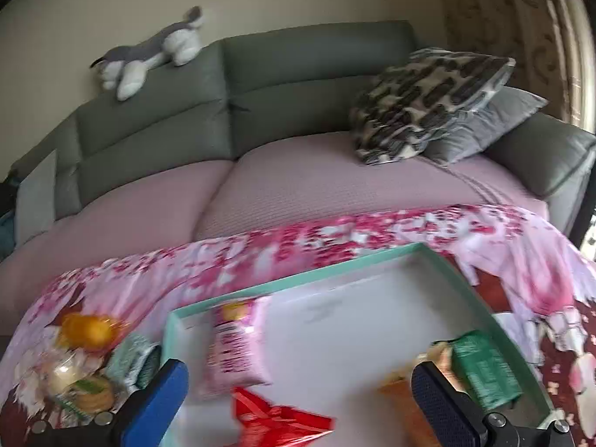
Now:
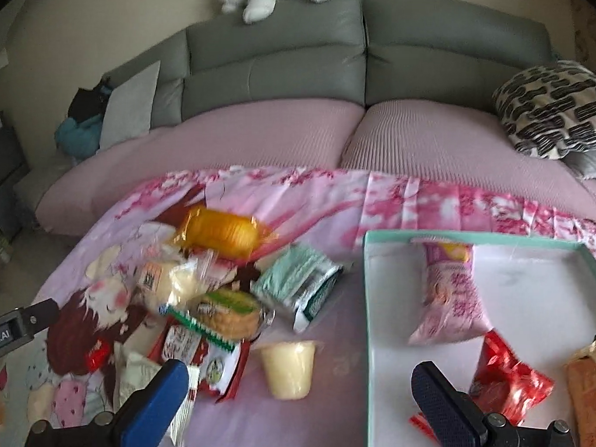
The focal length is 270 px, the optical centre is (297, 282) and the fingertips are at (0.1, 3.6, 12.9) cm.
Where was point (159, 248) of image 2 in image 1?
[49, 351]
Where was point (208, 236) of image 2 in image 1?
[79, 336]
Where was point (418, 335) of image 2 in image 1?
[202, 392]
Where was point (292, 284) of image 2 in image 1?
[123, 366]
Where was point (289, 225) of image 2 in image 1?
[136, 311]
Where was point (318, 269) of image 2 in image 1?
[138, 351]
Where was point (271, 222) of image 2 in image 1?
[125, 311]
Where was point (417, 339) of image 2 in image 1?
[203, 395]
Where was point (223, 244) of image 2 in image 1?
[87, 341]
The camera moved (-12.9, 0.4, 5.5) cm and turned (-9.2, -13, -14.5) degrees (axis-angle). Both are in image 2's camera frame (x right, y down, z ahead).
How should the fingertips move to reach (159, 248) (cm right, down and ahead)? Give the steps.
Match in image 1: (49, 351)
Lens distortion: too large to triangulate
Depth by eye ≈ 24.6 cm
Right of the camera ≈ -14.1 cm
Down from the camera ≈ -3.4 cm
From the fingertips = (right, down, depth) - fingertips = (-14.1, -3.4, 24.6) - (0.1, 3.6, 12.9) = (-14.2, -7.0, 11.7) cm
Between the fingers? no
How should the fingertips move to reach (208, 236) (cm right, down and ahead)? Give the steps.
Match in image 1: (79, 336)
Lens distortion: too large to triangulate
Depth by eye ≈ 25.5 cm
Right of the camera ≈ -8.8 cm
Down from the camera ≈ -4.6 cm
From the fingertips = (right, down, depth) - fingertips = (-8.8, -4.6, 25.5) - (0.1, 3.6, 12.9) = (-8.9, -8.2, 12.6) cm
Between the fingers? no
